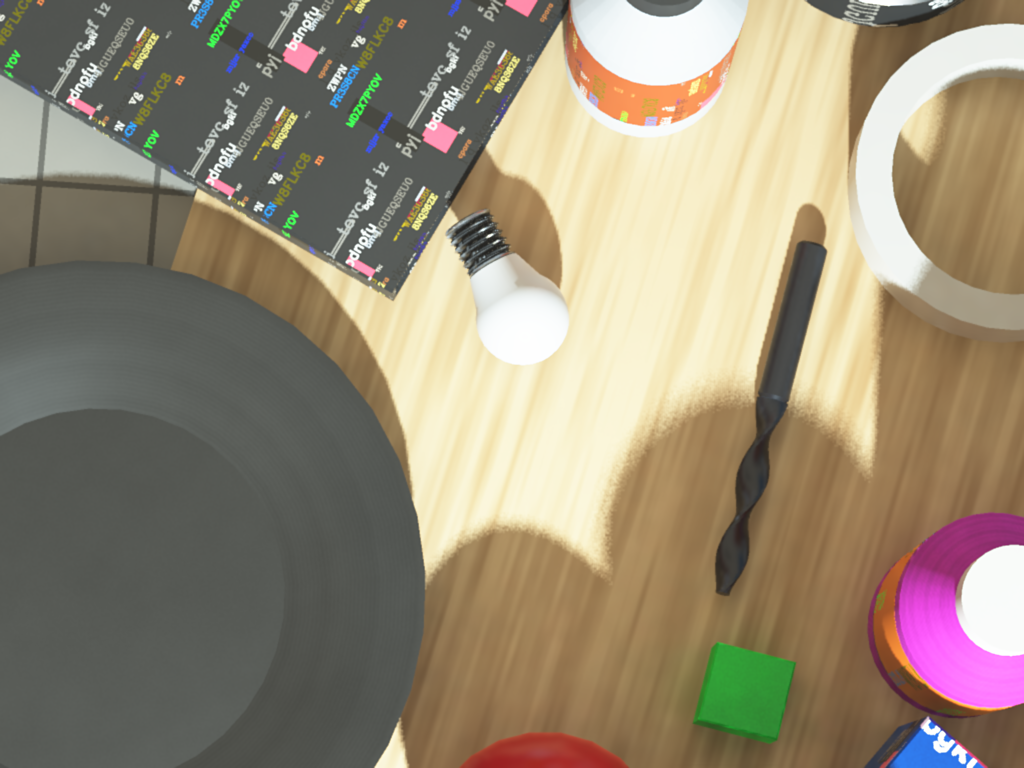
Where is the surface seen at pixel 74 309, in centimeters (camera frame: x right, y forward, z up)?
(-13.8, 100.5, 2.3)

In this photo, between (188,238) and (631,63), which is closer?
(631,63)

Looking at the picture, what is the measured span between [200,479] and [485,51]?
6.44 inches

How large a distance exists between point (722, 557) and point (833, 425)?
56mm

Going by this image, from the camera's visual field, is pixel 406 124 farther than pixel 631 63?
Yes

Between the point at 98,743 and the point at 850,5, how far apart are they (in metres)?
0.332

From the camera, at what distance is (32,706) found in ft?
3.275

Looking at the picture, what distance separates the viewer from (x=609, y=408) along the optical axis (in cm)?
101.8

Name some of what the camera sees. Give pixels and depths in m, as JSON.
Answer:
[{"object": "block", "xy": [744, 693], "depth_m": 0.977}]

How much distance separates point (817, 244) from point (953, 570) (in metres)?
0.144

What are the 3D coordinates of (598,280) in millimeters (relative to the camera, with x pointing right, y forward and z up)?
(28, 1024, 33)

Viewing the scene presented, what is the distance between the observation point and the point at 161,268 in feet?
3.290

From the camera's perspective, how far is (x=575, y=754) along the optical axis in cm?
94.8

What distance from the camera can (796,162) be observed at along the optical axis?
1030 millimetres

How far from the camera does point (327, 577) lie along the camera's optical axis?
1000 mm

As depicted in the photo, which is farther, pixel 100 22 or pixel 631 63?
pixel 100 22

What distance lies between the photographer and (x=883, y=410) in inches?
40.09

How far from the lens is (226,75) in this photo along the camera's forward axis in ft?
3.337
